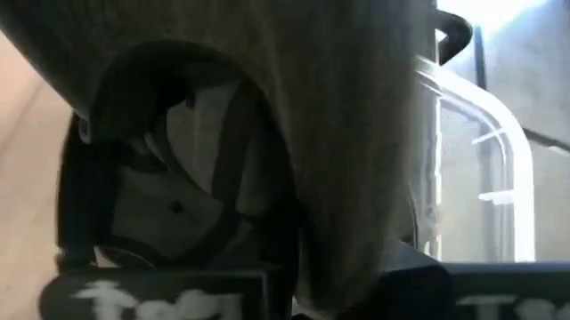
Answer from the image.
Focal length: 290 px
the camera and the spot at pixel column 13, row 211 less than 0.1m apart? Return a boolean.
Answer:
false
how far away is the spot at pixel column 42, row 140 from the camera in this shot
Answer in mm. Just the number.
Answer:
227
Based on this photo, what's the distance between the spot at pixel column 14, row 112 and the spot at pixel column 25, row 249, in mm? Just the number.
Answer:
109
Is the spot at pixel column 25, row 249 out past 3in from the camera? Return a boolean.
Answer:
true
